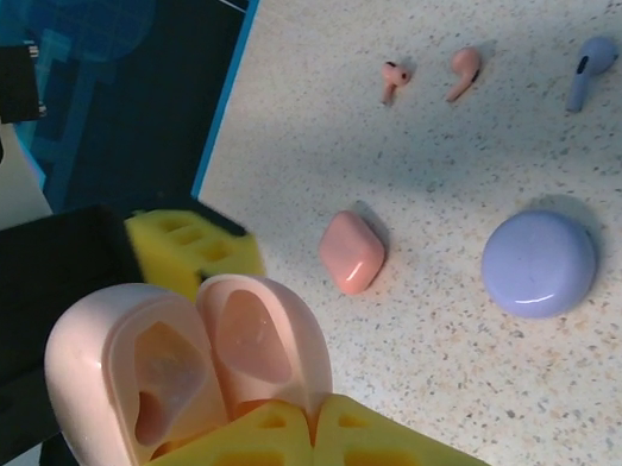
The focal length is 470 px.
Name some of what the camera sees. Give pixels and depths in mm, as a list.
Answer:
- purple earbud (594, 69): 211 mm
- round purple case (538, 263): 198 mm
- small salmon case (352, 251): 309 mm

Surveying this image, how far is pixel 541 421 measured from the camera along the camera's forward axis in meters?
0.199

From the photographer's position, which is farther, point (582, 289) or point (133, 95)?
point (133, 95)

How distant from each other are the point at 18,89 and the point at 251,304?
112mm

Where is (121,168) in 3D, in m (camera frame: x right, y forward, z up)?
(-0.286, 0.705, 0.098)

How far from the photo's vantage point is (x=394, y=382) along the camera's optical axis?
0.904ft

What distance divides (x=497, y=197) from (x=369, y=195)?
0.363 ft

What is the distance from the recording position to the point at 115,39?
0.661 m

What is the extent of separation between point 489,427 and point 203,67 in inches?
26.15

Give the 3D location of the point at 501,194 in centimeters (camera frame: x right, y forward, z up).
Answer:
(10.0, 24.6, 2.0)

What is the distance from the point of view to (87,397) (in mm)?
71

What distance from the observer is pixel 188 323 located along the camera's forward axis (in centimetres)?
8.0

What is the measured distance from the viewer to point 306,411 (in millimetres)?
81

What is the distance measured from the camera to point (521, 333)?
21.7 cm

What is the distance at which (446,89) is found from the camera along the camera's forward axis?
30.0 cm

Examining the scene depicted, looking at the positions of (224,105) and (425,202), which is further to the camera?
(224,105)

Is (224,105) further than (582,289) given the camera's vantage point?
Yes

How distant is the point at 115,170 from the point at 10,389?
61.5cm
